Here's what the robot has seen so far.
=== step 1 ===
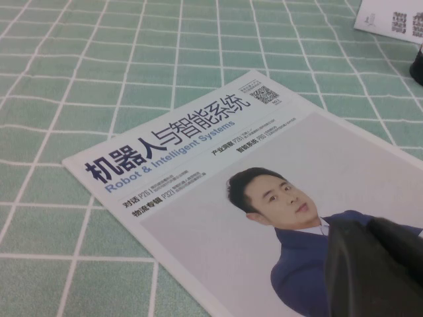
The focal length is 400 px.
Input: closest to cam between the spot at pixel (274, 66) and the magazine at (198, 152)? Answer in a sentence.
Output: The magazine at (198, 152) is closer to the camera.
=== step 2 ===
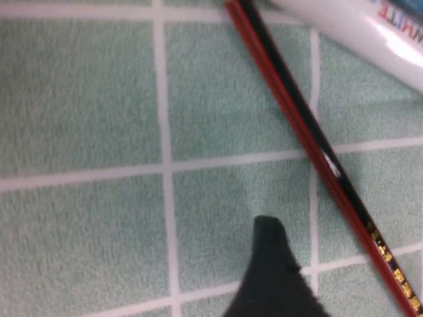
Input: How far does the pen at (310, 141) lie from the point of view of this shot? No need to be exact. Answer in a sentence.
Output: It's roughly 5 in from the lens.
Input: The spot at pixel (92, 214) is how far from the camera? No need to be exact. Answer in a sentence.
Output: Its depth is about 4 in.
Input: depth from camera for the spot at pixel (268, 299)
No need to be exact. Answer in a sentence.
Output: It's about 3 in away.
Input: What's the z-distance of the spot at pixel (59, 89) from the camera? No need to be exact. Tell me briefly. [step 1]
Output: Somewhere near 15 in.
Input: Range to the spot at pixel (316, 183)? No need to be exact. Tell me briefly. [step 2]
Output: Roughly 5 in from the viewpoint.
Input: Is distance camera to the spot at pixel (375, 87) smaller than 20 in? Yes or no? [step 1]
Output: yes
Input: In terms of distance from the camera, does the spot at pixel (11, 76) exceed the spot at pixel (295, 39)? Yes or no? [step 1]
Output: no
